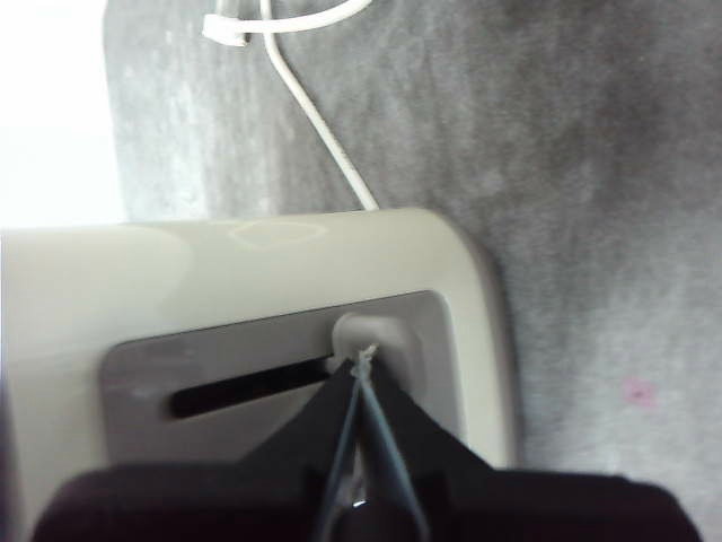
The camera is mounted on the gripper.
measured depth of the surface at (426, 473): 7.1 cm
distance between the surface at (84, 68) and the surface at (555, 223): 105.5 cm
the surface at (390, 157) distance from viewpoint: 27.0 cm
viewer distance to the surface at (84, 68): 96.9 cm
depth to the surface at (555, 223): 19.1 cm
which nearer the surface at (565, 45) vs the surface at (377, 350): the surface at (377, 350)
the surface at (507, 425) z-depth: 19.4 cm
